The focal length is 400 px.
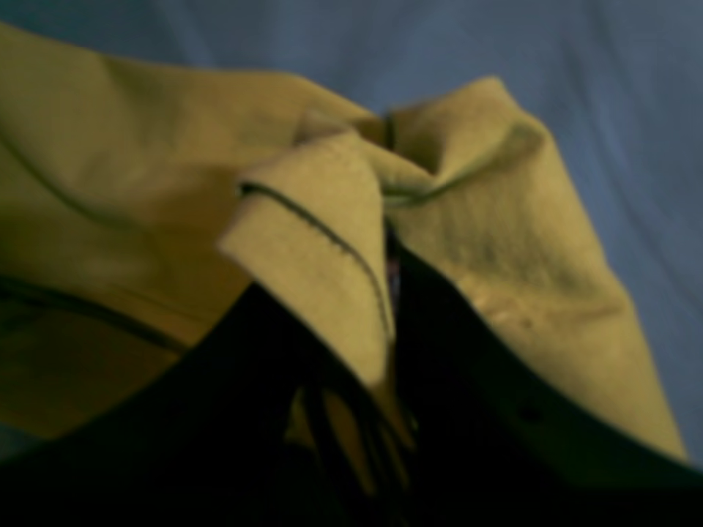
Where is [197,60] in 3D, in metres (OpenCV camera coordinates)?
(-0.069, -0.092, 0.181)

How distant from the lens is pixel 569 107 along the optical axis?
0.495ft

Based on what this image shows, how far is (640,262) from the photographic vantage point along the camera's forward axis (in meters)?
0.144

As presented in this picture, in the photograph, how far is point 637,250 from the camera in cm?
14.4

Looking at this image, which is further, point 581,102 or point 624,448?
point 581,102

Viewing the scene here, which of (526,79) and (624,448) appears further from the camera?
(526,79)

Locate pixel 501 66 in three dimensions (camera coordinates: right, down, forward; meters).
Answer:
(0.059, -0.077, 0.156)

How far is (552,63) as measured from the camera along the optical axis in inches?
6.01

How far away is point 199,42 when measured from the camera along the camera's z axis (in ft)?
0.596

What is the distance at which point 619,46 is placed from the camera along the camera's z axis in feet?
0.487

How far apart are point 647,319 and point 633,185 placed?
49 mm

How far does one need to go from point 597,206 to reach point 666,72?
55 millimetres

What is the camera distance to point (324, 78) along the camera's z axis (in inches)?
6.70

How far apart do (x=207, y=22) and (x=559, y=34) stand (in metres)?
0.149

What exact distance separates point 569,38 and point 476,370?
0.149 meters

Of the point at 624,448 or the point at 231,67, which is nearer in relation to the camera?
the point at 624,448

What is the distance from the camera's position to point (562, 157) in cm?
15.1
